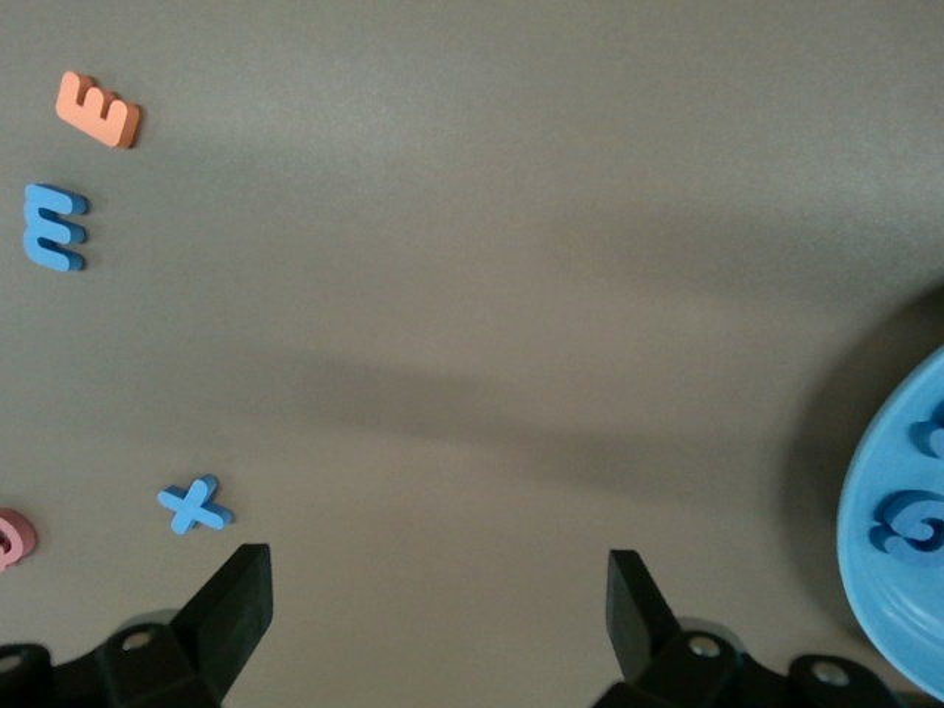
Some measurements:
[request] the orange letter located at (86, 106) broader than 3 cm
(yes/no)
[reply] no
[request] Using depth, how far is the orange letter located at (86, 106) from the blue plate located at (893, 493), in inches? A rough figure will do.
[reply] 15
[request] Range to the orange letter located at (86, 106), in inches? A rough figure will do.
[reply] 10
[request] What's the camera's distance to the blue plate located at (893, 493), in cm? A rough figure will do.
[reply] 24
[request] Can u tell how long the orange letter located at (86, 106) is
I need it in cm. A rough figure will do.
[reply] 3
